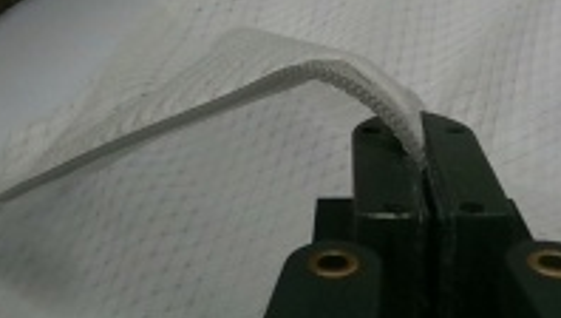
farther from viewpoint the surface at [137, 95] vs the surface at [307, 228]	the surface at [137, 95]
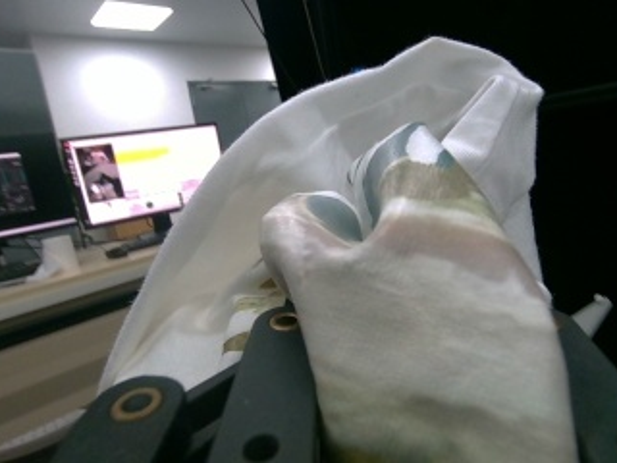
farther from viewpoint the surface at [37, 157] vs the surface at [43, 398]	the surface at [37, 157]
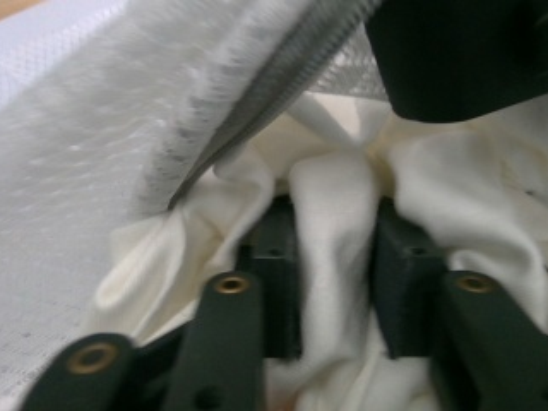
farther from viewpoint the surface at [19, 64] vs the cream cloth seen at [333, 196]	the surface at [19, 64]
